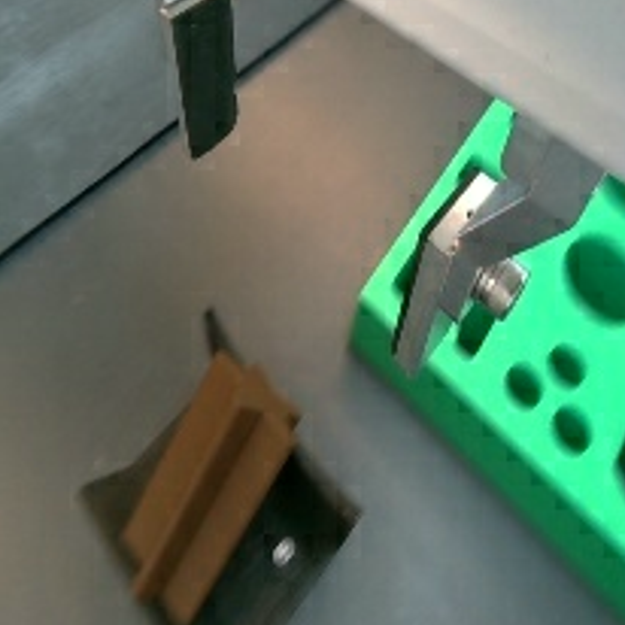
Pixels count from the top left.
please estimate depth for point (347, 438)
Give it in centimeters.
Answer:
That's 32.7cm.
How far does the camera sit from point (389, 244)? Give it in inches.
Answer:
It's 15.3in away.
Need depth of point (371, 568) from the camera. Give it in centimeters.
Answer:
The depth is 29.7cm.
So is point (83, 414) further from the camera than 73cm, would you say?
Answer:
No.
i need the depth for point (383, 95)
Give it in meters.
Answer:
0.450m.
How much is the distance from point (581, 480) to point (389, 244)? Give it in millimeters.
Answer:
It comes to 182mm.
